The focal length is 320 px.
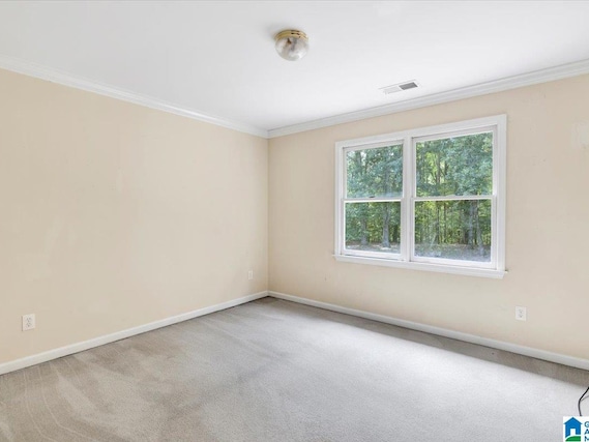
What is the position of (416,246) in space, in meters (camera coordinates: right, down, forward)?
(1.35, 0.29, 3.49)

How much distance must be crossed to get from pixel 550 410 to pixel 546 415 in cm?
8

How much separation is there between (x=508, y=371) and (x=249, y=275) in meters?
3.13

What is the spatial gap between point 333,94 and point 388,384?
2681mm

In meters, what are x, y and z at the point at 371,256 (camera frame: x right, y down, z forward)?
(0.94, 0.43, 3.87)

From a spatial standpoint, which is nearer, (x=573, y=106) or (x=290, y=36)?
(x=290, y=36)

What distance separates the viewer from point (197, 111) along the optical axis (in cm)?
375

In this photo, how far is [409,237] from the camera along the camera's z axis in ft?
11.5

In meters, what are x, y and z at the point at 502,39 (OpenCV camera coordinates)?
(1.45, -1.26, 2.19)

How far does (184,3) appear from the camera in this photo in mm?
1841

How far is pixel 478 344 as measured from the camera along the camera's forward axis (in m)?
3.02

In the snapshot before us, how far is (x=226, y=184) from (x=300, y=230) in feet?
3.88

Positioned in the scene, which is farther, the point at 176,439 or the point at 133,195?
the point at 133,195

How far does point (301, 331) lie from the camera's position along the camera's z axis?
337 centimetres

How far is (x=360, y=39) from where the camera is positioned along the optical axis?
221cm

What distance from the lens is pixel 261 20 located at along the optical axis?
6.55 ft

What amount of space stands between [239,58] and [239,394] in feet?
8.18

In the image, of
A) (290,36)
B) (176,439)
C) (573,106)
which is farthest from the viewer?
(573,106)

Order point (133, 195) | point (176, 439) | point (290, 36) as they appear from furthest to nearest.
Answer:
point (133, 195)
point (290, 36)
point (176, 439)

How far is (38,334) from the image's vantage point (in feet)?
8.71

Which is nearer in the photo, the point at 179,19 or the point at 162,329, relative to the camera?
the point at 179,19

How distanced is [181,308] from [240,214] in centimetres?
142

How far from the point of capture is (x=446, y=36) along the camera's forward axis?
7.12 feet
